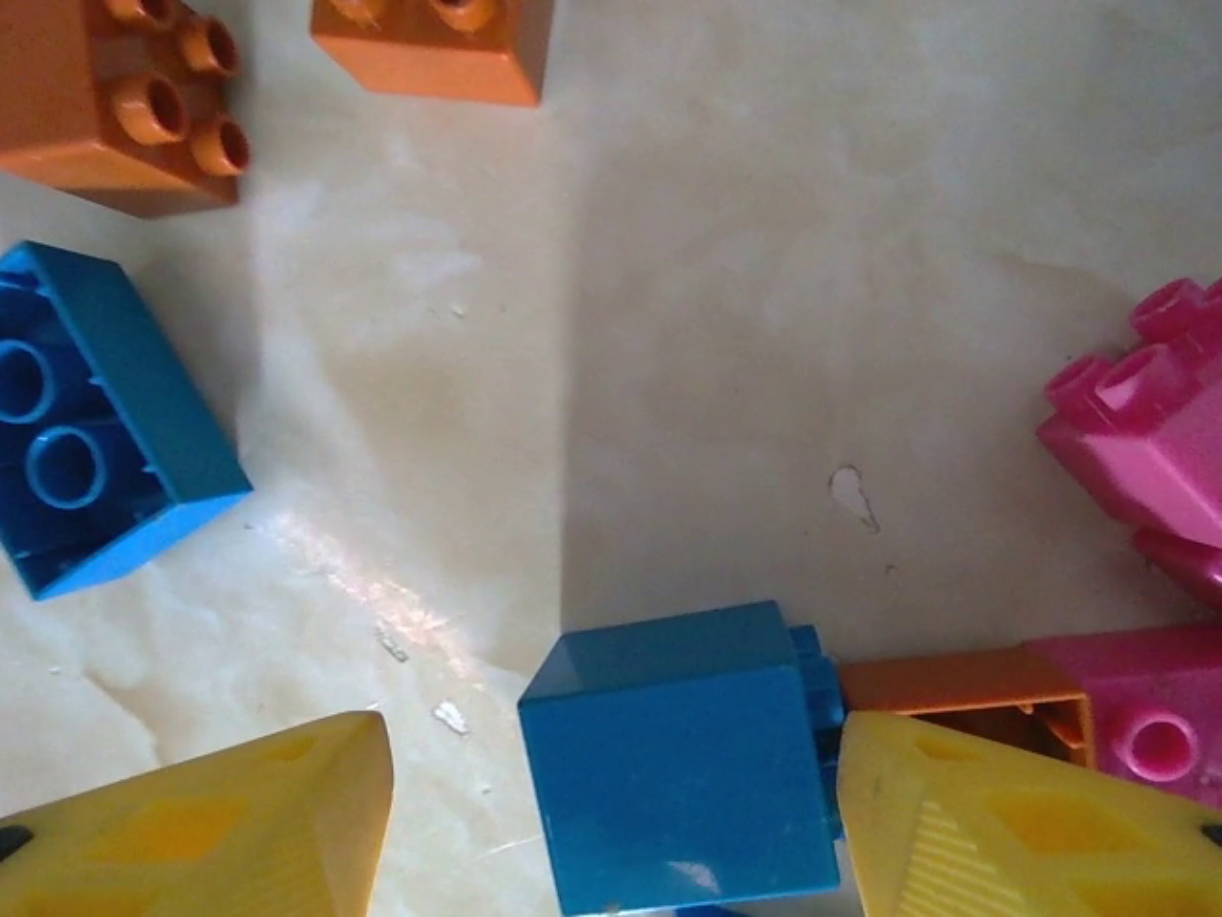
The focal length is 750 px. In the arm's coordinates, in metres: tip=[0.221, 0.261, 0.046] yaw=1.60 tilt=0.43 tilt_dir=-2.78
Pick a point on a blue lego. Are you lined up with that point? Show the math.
Blue lego: at (678, 765)
Where the gripper would land: (623, 729)
Gap right in the image: about 0.008 m
Gap up in the image: about -0.005 m
Image right, in the arm's axes = (cos(yaw), sin(yaw)) = (cos(1.60), sin(1.60)) = (-0.029, 1.000)
Image up, in the arm's axes = (-sin(yaw), cos(yaw)) = (-1.000, -0.029)
Move = gap right * image right + gap up * image up = 0.008 * (-0.029, 1.000) + (-0.005) * (-1.000, -0.029) = (0.005, 0.008) m
Target = tip + move = (0.221, 0.261) + (0.005, 0.008) = (0.226, 0.269) m
Length of the move = sqrt(0.005^2 + 0.008^2) = 0.009 m
Lined up (within 0.02 m)? 0.009 < 0.02, so yes
